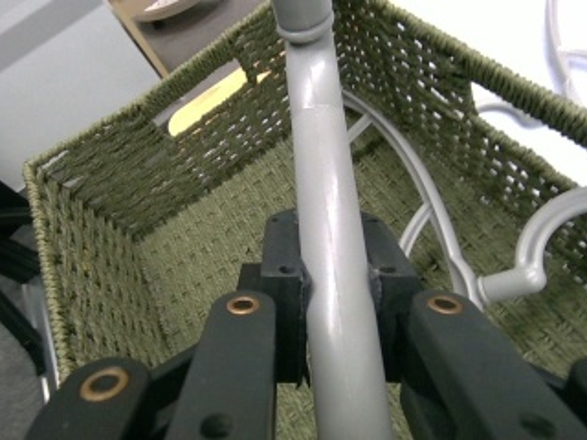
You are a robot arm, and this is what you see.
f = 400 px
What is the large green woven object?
It is a woven basket.
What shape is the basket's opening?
Roughly rectangular
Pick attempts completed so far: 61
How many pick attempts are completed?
61 pick attempts
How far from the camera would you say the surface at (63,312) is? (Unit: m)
0.196m.
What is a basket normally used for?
Holding or carrying things
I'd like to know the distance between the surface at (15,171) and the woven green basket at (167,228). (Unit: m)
1.181m.
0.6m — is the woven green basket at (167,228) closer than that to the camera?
Yep.
